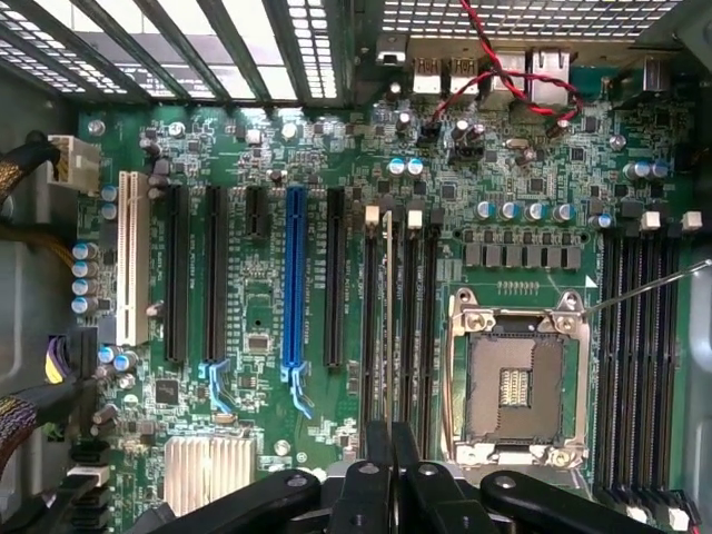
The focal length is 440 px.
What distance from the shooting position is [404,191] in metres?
0.229

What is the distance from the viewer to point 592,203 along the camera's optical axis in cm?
22.8

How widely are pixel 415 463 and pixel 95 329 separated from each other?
0.640 ft

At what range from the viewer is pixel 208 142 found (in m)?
0.229

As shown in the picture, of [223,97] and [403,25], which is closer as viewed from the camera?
[403,25]

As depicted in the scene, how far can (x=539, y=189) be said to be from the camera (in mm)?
229

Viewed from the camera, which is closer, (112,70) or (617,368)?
(112,70)

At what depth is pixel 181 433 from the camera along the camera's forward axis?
0.763 feet

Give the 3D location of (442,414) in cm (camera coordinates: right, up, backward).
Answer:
(4.6, -7.5, -23.1)

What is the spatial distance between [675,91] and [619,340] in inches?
5.30

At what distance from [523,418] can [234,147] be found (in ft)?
0.686

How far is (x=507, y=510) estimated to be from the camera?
89 millimetres

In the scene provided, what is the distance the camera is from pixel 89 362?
0.730ft

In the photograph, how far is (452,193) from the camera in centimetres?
22.9

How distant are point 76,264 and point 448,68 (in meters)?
0.212

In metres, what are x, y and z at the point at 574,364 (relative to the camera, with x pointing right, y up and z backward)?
(0.117, -0.049, -0.231)

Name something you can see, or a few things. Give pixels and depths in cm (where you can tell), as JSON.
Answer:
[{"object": "ram", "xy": [388, 323]}, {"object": "CPU socket", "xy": [516, 378], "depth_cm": 23.0}]
